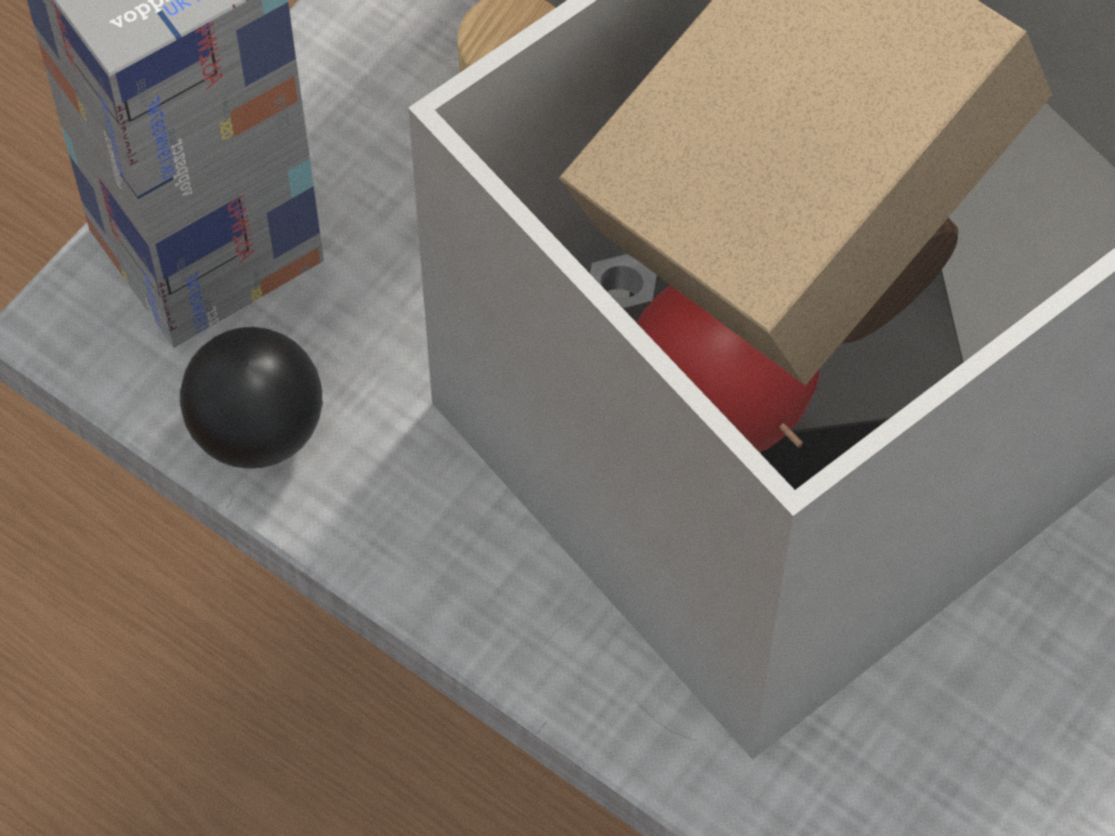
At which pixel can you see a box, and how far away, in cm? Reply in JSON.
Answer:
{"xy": [806, 156], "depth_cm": 100.8}

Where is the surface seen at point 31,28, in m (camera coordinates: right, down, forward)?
(-0.391, -0.290, 2.215)

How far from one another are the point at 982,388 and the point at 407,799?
1.011 meters

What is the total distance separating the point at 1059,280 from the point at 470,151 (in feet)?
1.087

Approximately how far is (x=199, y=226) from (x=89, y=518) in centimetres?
89.4

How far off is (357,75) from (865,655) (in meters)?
0.347

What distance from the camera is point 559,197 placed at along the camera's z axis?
1142 mm

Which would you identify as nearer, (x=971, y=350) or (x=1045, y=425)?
(x=1045, y=425)

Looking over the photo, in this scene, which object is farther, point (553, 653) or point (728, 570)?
point (553, 653)

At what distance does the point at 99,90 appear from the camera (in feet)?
3.540

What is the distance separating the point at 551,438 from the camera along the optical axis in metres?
1.115

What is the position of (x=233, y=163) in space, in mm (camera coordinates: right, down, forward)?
(-124, -98, 1146)

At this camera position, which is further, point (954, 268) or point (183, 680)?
point (183, 680)

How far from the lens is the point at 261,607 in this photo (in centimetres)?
200.1

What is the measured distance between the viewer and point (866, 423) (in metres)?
1.145

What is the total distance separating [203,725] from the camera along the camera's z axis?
1963 mm

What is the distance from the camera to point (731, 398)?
107.2cm

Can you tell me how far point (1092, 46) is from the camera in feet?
4.017
